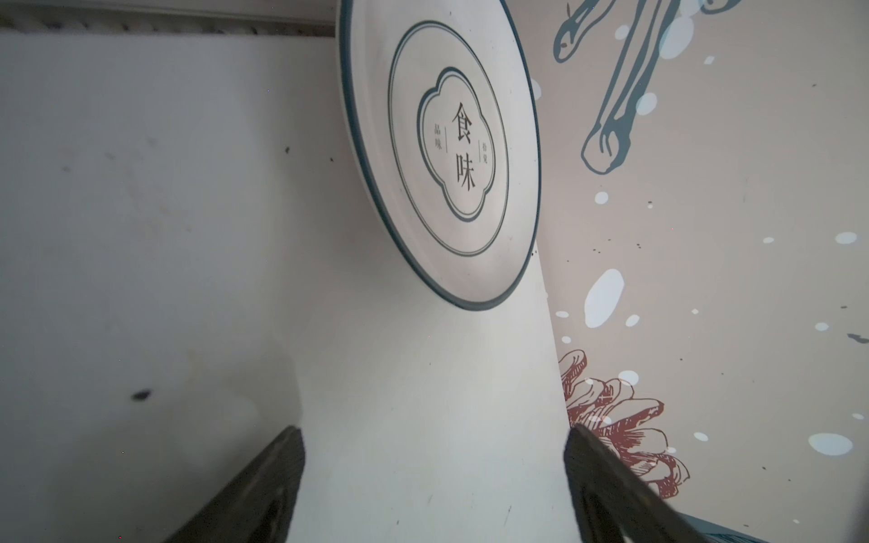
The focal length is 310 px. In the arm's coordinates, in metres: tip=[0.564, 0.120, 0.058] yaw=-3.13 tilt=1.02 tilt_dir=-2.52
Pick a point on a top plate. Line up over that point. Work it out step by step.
Top plate: pixel (436, 82)
Where the gripper would land: (349, 410)
Offset right in the image ≈ 0.042 m
Offset up in the image ≈ 0.137 m
Image right, in the arm's axes = (cos(yaw), sin(yaw)) = (cos(-3.13), sin(-3.13)) = (-1.000, -0.012)
Image up, in the arm's axes = (-sin(yaw), cos(yaw)) = (0.012, -1.000)
Move = offset right × image right + offset up × image up = 0.042 × (-1.000, -0.012) + 0.137 × (0.012, -1.000) = (-0.040, -0.138) m
New position = tip + move = (0.564, 0.120) + (-0.040, -0.138) = (0.524, -0.018) m
Distance to move = √((-0.040)² + (-0.138)²) = 0.144 m
Lined up before the move (within 0.02 m)? 0.144 ≥ 0.02, so no
